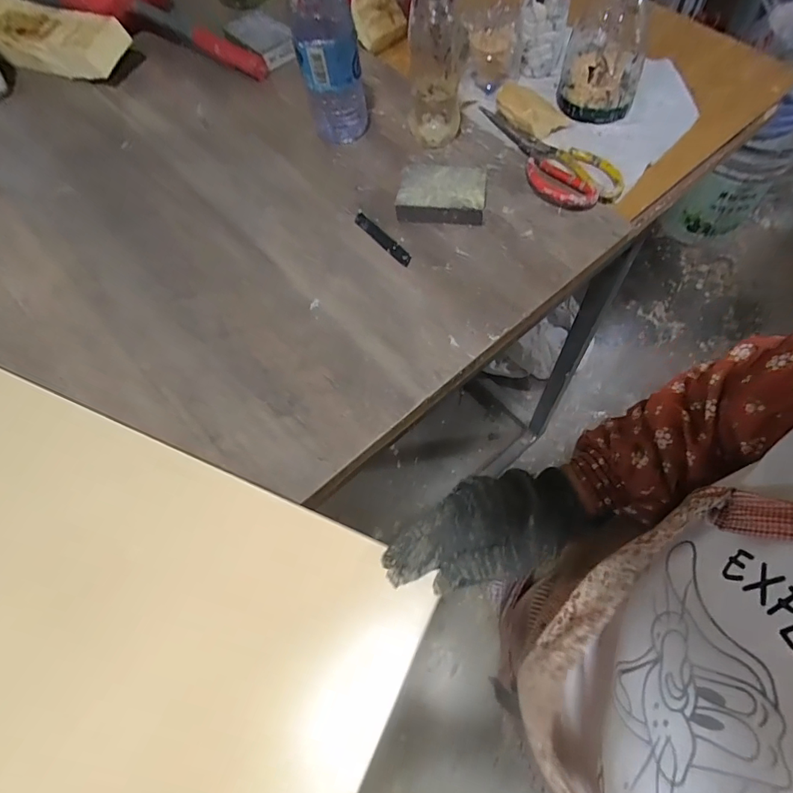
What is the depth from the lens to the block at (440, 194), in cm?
52.5
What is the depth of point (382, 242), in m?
0.51
